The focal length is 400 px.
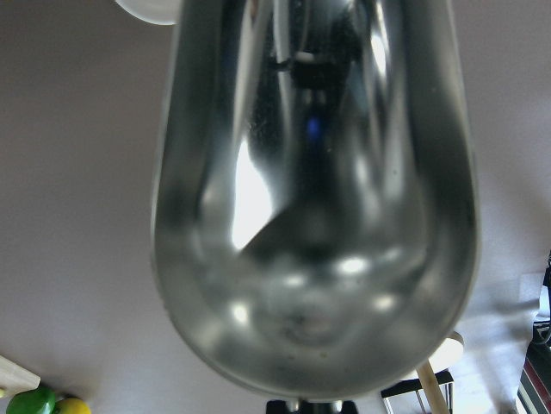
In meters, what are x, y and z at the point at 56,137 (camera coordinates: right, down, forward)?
(-0.176, -0.054, 0.318)

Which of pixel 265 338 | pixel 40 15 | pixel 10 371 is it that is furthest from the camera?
pixel 10 371

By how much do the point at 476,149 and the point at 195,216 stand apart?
29.6 cm

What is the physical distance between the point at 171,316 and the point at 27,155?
0.245 m

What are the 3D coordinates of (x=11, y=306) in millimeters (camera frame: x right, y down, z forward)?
(-304, 116, 455)

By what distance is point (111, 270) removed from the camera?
433 mm

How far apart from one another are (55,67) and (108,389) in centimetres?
51.9

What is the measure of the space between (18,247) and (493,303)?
0.605m

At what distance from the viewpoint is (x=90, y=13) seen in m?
0.261

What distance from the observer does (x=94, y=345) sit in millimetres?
529

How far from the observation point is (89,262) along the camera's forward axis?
42.1 cm

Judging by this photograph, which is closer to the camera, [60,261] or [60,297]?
[60,261]

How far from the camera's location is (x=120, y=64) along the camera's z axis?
0.936 ft

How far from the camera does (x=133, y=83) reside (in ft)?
0.970

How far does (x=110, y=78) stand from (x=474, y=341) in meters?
0.655

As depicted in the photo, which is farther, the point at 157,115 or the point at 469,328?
the point at 469,328

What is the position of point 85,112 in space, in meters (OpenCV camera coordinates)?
(-0.147, -0.072, 0.306)

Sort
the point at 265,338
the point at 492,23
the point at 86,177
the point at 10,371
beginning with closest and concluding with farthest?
1. the point at 265,338
2. the point at 492,23
3. the point at 86,177
4. the point at 10,371

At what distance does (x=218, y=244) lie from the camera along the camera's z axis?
197 mm

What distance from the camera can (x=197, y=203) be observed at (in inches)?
8.04

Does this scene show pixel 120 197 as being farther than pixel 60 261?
No

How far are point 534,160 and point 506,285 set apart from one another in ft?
0.740

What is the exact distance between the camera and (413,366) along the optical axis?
0.572 ft
